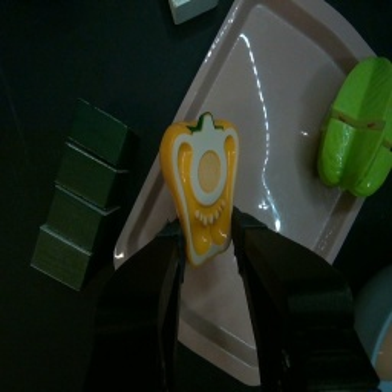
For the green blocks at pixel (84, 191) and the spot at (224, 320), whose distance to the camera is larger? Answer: spot at (224, 320)
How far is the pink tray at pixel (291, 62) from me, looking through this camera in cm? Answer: 18.1
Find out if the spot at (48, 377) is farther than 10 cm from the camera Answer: Yes
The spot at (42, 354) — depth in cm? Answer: 17.4
